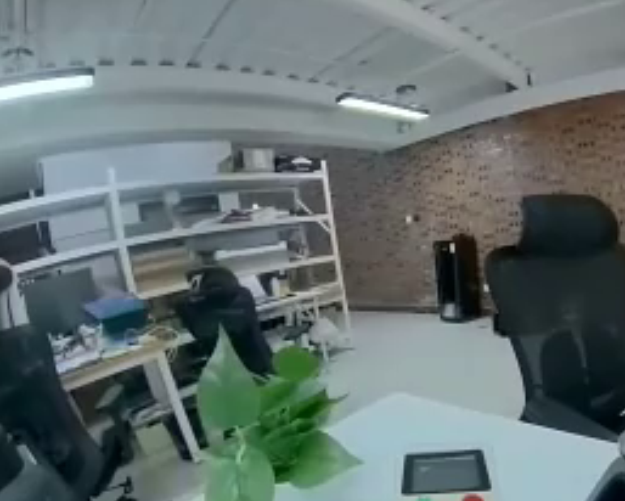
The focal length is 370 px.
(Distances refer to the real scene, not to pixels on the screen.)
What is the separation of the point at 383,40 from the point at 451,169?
1870 millimetres

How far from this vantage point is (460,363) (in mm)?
2725

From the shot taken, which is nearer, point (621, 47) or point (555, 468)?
point (555, 468)

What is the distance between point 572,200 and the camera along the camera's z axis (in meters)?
0.884

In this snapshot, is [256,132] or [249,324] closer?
[249,324]

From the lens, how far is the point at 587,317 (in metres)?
0.805

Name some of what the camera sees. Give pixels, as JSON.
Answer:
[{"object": "remote", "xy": [446, 487]}]

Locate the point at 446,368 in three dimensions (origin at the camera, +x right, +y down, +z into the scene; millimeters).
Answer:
(1036, 917, 2690)

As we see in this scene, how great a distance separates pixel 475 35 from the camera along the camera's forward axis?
9.987 feet

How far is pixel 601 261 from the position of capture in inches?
32.65

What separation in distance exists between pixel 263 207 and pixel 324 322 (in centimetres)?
121.1

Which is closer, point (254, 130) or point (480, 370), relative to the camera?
point (480, 370)

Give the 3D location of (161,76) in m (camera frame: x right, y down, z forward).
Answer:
(-1.288, -1.459, 3.239)

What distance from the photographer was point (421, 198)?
485.9 cm

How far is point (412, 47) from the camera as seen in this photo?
338.2 cm

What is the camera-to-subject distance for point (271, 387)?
1.166 ft

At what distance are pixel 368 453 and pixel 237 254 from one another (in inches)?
116.52

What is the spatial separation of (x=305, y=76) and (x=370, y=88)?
805 mm
